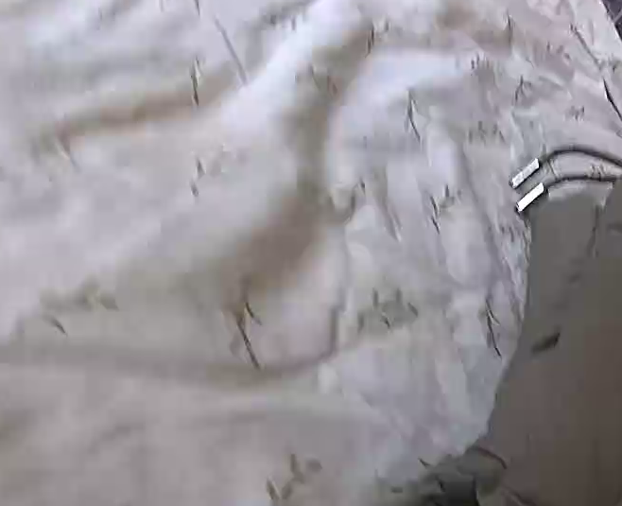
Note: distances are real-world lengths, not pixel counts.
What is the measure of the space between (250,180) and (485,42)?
20.2cm

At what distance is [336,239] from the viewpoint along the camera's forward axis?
200 mm

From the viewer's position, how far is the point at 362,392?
0.174 m

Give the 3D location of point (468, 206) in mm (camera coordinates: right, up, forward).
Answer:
(68, 21, 250)

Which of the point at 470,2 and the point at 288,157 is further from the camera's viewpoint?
the point at 470,2

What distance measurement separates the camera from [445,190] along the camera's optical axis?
246 millimetres

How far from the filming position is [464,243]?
236mm

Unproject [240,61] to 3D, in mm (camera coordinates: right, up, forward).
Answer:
(-30, 77, 224)

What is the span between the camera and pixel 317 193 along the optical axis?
8.07 inches

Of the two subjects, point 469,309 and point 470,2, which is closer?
point 469,309

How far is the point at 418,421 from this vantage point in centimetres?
17.8

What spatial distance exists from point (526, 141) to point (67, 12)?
24.1cm

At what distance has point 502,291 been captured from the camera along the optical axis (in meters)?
0.233

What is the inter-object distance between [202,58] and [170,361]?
123 millimetres

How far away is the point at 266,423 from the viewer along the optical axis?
0.153m

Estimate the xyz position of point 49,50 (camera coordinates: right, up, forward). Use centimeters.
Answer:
(-9.4, 7.5, 18.4)

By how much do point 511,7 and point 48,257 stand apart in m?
0.326

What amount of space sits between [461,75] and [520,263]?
0.110 metres

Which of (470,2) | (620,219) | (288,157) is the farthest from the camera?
(470,2)

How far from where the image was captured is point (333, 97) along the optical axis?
238 millimetres

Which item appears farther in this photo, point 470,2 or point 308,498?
point 470,2

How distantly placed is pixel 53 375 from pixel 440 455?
4.76 inches

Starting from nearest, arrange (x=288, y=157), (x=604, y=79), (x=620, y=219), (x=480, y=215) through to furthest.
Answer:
(x=620, y=219)
(x=288, y=157)
(x=480, y=215)
(x=604, y=79)
